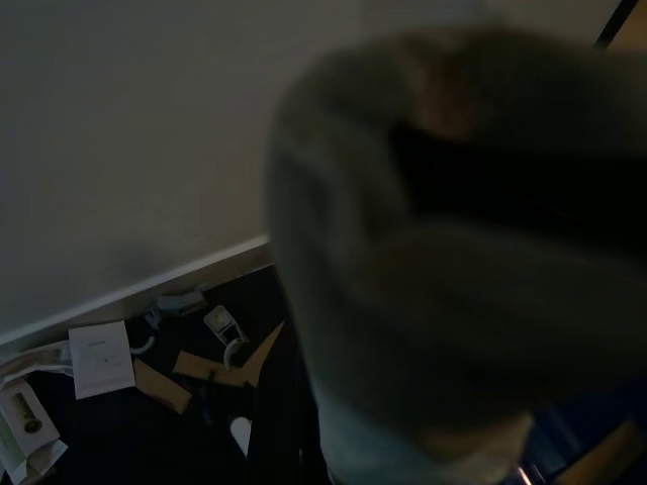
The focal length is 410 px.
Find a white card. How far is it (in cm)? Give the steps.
Pixel: (102, 364)
Opposite edges: (95, 325), (106, 392)
Size in the image = √((106 - 95)² + (392 - 325)²) = 68 px
Real size ≈ 11.6 cm
Distance = focal length × real size / size in the image = 410 × 11.6 / 68 = 69.9 cm
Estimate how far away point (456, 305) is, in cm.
7.8
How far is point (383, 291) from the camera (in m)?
0.083
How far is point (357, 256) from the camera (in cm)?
8.6
